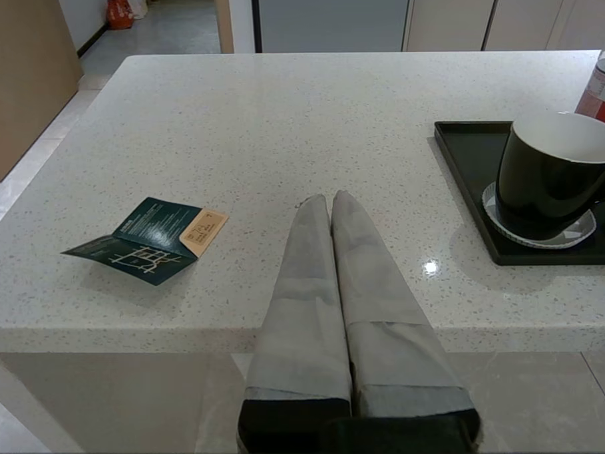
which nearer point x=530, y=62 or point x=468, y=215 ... point x=468, y=215
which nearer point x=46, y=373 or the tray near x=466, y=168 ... point x=46, y=373
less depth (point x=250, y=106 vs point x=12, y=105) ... point x=250, y=106
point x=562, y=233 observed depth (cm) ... 40.1
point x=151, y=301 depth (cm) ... 36.2
